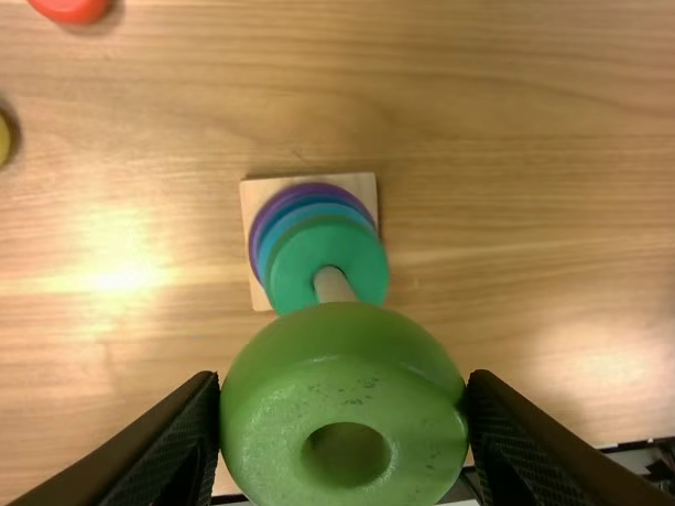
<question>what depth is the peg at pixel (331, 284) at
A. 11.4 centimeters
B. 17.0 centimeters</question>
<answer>B</answer>
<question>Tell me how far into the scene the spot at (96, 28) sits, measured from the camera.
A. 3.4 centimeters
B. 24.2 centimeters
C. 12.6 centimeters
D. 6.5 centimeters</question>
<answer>B</answer>
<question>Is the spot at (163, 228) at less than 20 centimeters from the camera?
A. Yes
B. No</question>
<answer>B</answer>
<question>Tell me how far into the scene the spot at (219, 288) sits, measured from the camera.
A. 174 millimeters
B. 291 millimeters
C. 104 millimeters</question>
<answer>B</answer>
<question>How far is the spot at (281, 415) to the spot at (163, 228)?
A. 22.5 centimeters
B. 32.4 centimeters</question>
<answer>A</answer>
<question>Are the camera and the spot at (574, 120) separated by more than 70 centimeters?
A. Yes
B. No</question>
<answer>B</answer>
